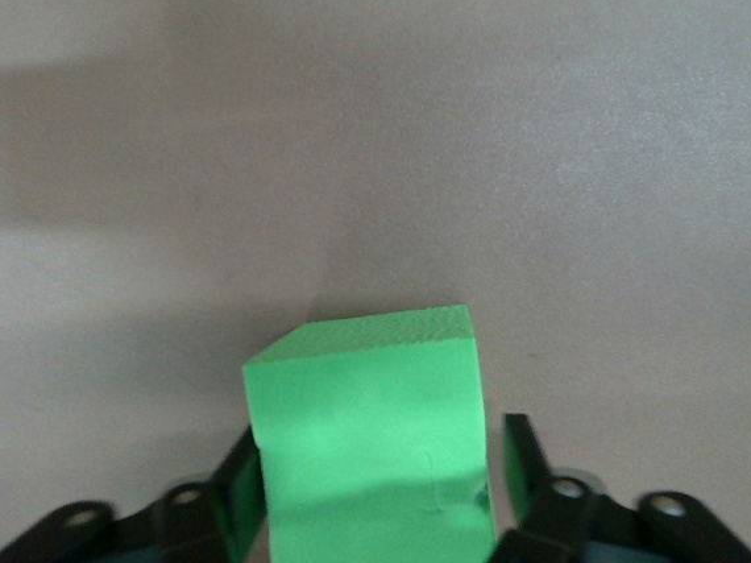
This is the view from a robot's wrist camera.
- the block lateral displacement: 5 mm to the left
